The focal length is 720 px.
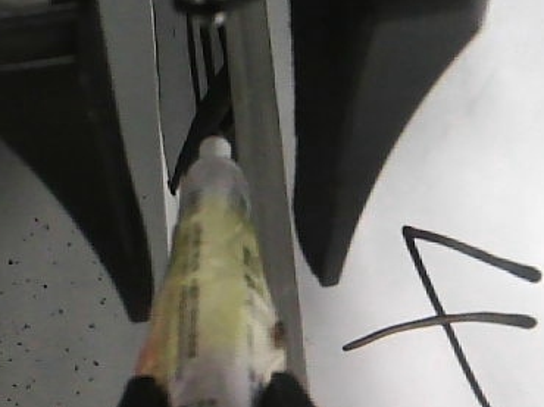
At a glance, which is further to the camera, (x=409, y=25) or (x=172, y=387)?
(x=409, y=25)

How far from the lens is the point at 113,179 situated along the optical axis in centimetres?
14.0

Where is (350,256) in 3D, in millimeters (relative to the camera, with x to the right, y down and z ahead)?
(30, 20, 278)

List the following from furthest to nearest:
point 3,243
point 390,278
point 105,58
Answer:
point 3,243 > point 390,278 > point 105,58

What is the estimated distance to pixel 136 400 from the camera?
0.101 meters

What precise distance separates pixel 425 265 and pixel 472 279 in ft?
0.056

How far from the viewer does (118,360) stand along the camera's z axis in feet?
3.361

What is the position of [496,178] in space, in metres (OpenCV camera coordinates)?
(0.077, -0.008, 0.256)

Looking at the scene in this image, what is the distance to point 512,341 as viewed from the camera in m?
0.241

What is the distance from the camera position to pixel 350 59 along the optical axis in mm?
142

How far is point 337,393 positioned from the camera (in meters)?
0.268

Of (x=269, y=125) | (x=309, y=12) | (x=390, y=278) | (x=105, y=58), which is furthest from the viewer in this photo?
(x=269, y=125)

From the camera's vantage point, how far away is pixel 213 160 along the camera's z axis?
0.495ft

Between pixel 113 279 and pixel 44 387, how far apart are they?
91.7cm

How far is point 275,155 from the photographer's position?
11.84 inches

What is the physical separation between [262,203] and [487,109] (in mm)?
91

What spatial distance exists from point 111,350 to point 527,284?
866 mm

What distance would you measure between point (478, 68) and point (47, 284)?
2.911ft

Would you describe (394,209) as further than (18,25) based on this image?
Yes

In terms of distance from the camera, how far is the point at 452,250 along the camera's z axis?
0.257m

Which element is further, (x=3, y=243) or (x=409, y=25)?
(x=3, y=243)

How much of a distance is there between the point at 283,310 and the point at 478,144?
9.4 cm

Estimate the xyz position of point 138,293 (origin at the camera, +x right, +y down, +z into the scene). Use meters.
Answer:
(-0.030, 0.020, 0.159)
